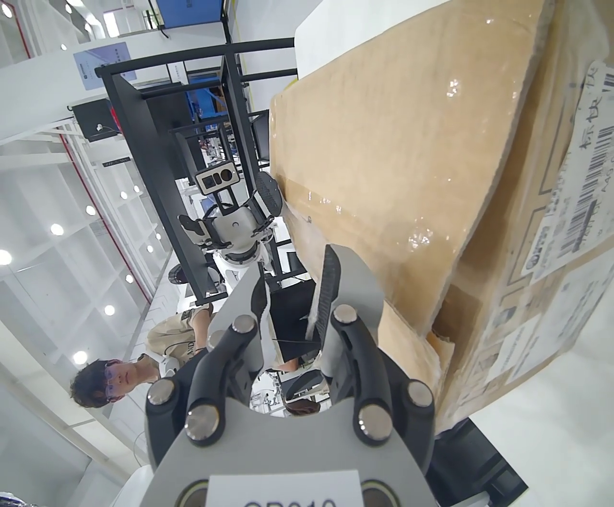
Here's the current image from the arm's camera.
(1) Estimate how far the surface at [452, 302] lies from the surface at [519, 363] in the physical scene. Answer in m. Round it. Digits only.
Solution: 0.10
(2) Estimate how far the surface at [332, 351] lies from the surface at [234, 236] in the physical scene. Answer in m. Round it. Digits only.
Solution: 0.28
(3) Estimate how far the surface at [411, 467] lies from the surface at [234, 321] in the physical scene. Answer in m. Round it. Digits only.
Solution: 0.07
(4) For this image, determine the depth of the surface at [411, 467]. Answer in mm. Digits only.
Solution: 50
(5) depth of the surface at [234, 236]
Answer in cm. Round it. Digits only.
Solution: 34
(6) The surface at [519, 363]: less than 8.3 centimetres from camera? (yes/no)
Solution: no
